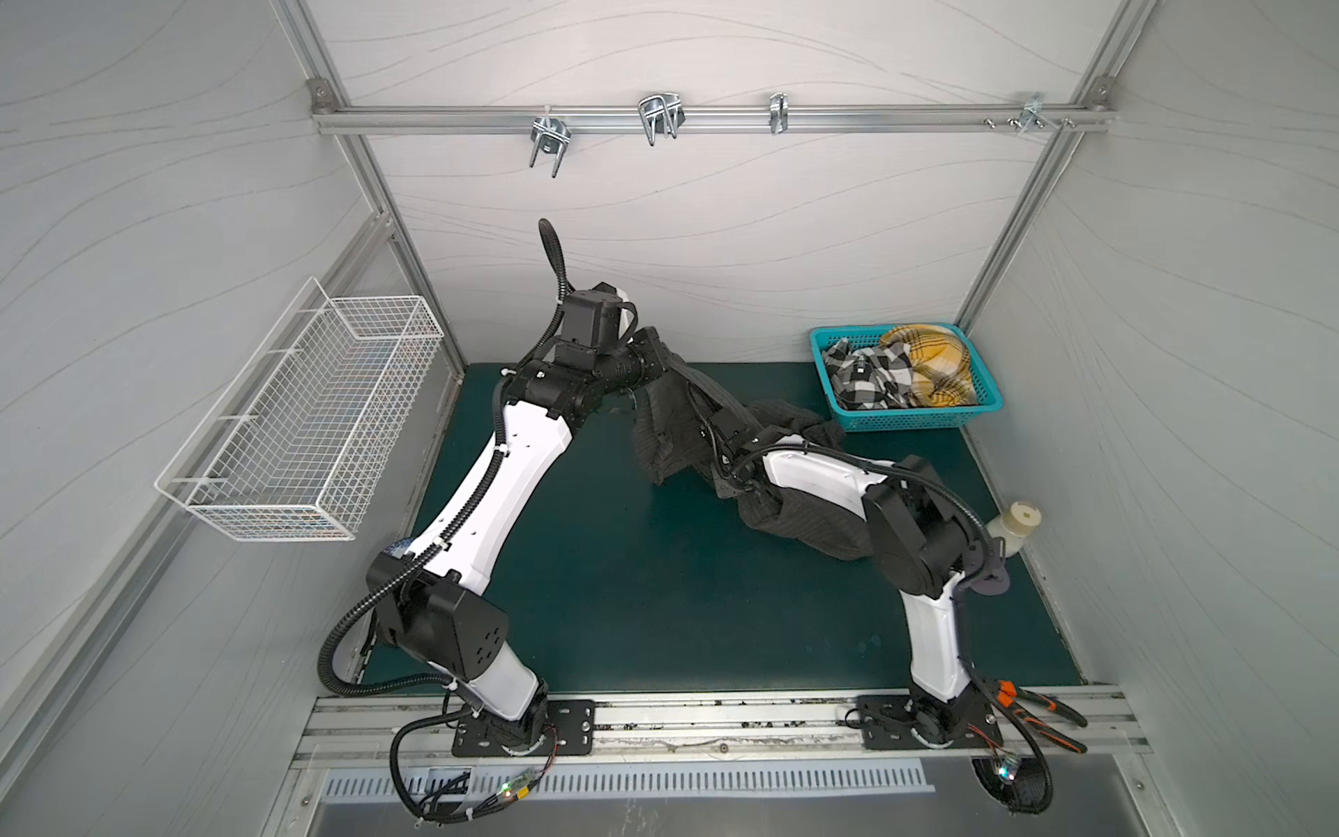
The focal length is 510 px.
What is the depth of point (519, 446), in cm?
49.2
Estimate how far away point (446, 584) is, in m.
0.423
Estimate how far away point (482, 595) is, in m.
0.461
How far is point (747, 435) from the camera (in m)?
0.790
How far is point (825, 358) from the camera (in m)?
1.149
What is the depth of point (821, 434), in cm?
105.4
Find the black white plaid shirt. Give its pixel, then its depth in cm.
(867, 378), 108.0 cm
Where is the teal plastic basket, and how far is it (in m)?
(847, 420), 1.060 m
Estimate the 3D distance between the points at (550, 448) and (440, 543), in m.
0.135
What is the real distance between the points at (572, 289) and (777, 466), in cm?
36.5
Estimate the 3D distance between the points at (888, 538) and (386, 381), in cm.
64.4
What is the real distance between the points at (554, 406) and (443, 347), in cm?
82.6
